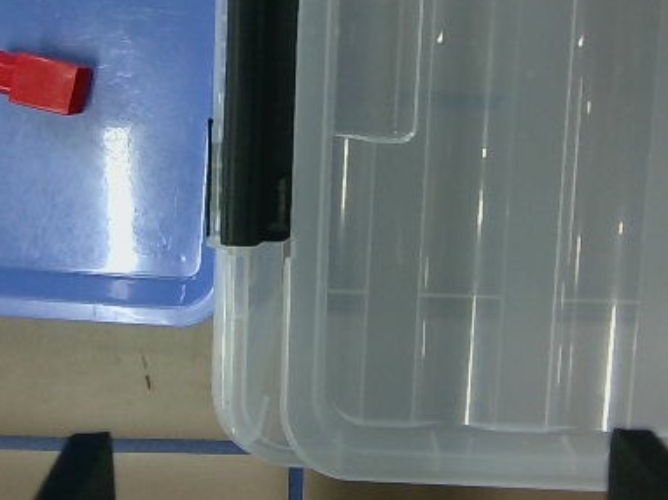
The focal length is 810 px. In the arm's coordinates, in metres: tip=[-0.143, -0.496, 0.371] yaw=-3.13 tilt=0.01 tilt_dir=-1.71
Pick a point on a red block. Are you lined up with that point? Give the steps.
Red block: pixel (39, 79)
Going straight down, the gripper lands at: (322, 183)
Error right in the picture ≈ -0.173 m
Error up in the picture ≈ 0.069 m
Picture right, in the arm's axes = (cos(yaw), sin(yaw)) = (cos(-3.13), sin(-3.13)) = (-1.000, -0.012)
Picture up, in the arm's axes = (-sin(yaw), cos(yaw)) = (0.012, -1.000)
Move = error right × picture right + error up × picture up = -0.173 × (-1.000, -0.012) + 0.069 × (0.012, -1.000) = (0.174, -0.067) m
New position = tip + move = (-0.143, -0.496) + (0.174, -0.067) = (0.031, -0.563) m
Length of the move = √(0.174² + (-0.067)²) = 0.186 m
Lined up (within 0.02 m)? 0.186 ≥ 0.02, so no
